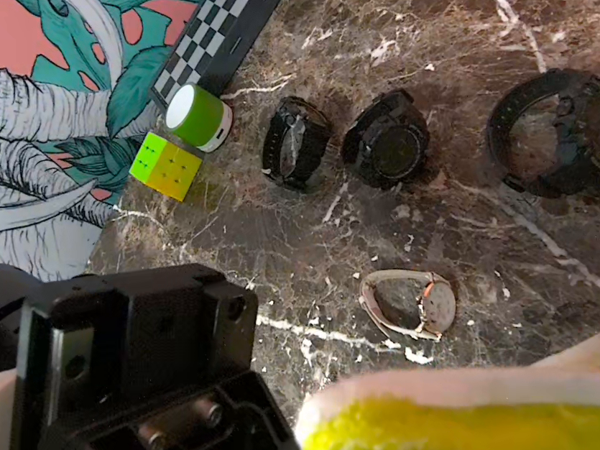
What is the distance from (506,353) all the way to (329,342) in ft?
0.448

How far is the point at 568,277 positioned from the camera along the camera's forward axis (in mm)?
284

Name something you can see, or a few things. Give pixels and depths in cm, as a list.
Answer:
- pale watch (411, 303): 34.7 cm

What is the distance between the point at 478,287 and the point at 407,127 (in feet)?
0.379

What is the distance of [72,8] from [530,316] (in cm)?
67.4

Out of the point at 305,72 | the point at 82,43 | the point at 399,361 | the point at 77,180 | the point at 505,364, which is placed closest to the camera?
the point at 505,364

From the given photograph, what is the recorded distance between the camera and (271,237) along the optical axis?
1.538 ft

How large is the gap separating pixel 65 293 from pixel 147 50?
68.7 cm

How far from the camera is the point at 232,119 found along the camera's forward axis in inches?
22.81

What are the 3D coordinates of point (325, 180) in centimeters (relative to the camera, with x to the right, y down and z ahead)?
(2.3, -4.0, 44.3)

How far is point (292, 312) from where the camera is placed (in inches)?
16.62

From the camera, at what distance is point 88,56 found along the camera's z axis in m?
0.689

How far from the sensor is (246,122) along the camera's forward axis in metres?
0.560

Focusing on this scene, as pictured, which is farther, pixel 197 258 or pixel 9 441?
pixel 197 258

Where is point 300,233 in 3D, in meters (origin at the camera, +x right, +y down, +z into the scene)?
(0.000, 0.006, 0.444)

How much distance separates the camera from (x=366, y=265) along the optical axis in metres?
0.384

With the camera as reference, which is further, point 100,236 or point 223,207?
point 100,236

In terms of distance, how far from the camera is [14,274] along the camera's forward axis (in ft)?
0.680
